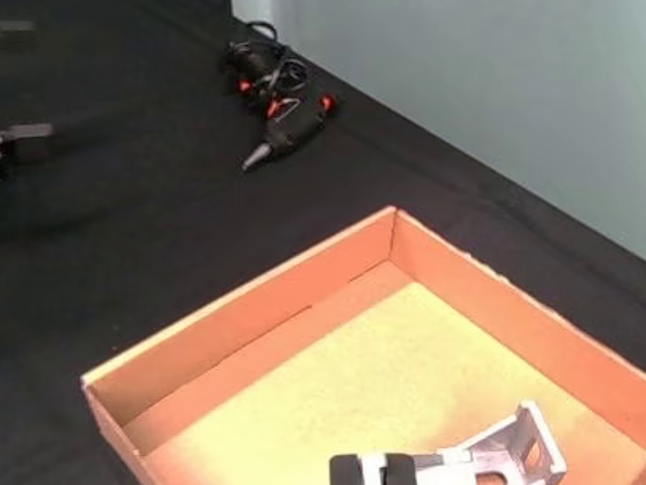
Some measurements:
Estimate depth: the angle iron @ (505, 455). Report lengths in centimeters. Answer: 28.5 centimetres.
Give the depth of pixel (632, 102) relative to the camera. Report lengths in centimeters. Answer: 65.6 centimetres.
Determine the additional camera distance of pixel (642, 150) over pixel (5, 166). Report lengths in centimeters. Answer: 35.4 centimetres.
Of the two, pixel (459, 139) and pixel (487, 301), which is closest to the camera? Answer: Pixel (487, 301).
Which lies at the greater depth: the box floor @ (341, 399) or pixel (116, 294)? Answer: Pixel (116, 294).
